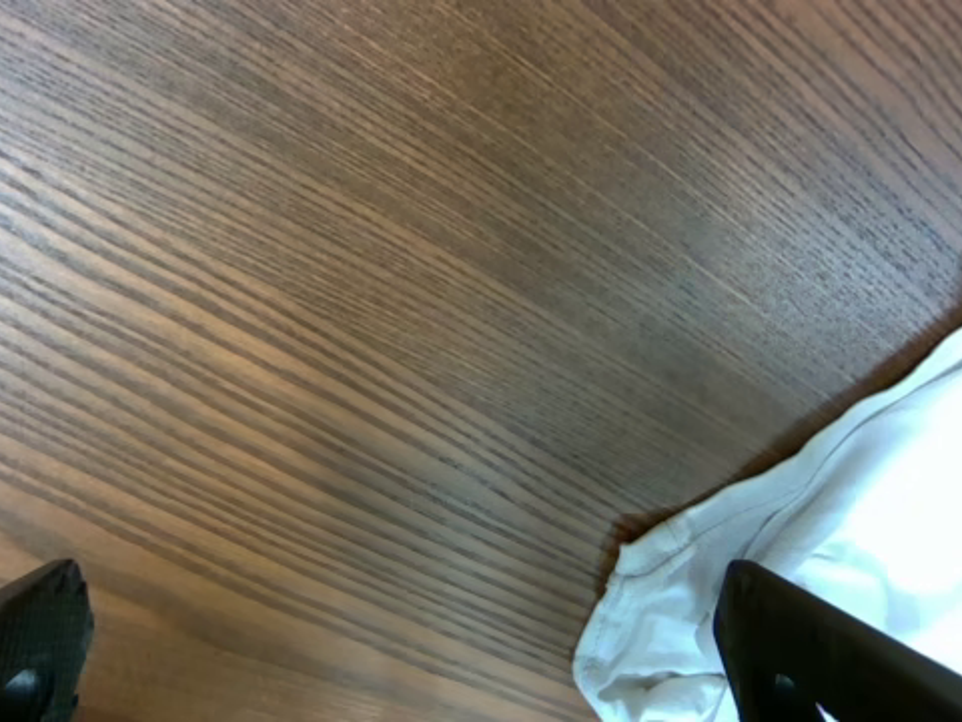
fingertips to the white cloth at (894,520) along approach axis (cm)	11.2
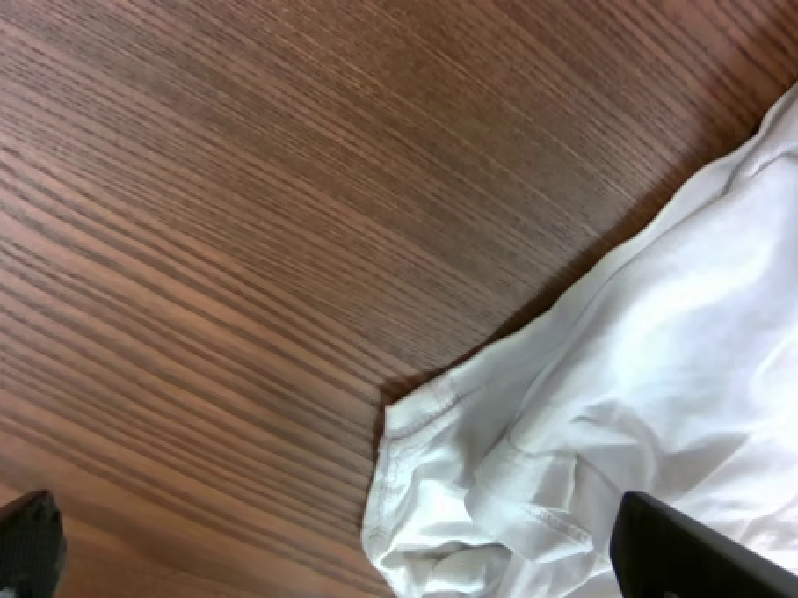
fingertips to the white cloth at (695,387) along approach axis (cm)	11.1
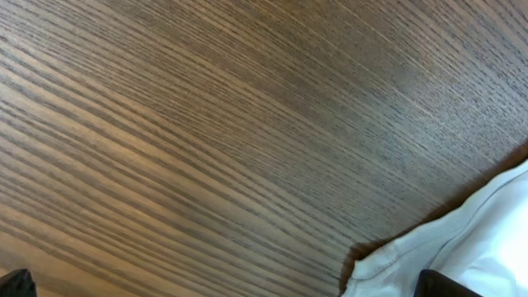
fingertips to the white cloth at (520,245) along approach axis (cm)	11.2
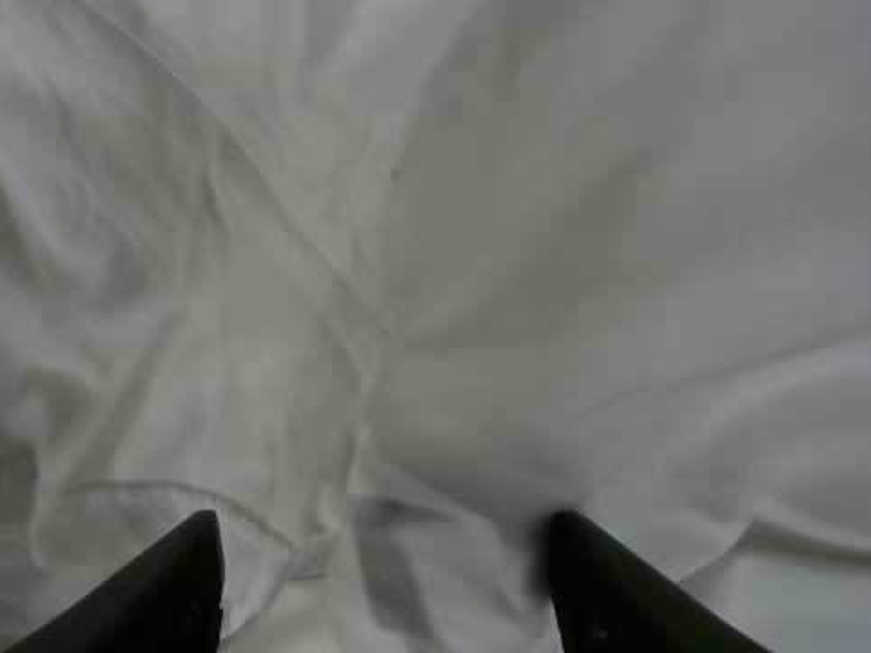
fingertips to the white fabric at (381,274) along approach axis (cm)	7.2
